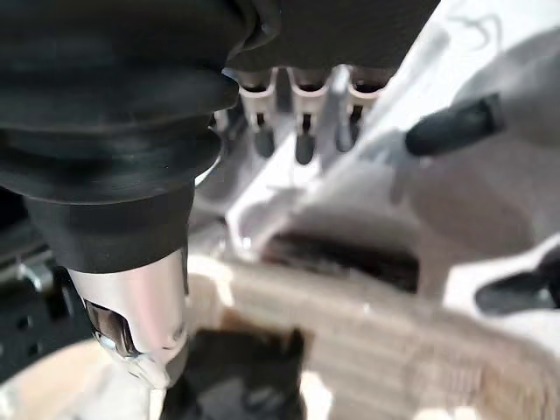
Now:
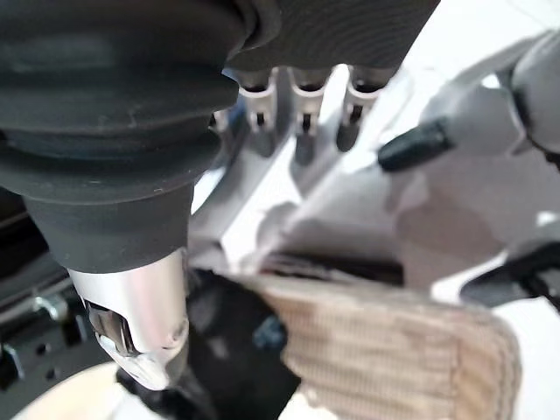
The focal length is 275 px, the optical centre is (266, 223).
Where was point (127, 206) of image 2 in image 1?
on the gripper
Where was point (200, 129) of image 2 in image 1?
on the gripper
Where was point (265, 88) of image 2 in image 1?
on the gripper
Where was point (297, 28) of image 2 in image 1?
on the gripper
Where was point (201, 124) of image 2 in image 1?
on the gripper
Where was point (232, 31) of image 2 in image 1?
on the gripper
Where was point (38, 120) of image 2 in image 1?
on the gripper
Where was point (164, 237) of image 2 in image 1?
on the gripper
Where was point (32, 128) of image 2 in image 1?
on the gripper
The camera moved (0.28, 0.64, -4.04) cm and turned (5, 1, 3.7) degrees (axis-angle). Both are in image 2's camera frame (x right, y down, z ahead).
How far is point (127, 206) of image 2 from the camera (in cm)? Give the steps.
Same point in image 1: it moves with the camera, so can't triangulate
Estimated depth ≈ 6.4 cm
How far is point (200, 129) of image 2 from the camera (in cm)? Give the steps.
Same point in image 1: it moves with the camera, so can't triangulate
Estimated depth ≈ 6.2 cm
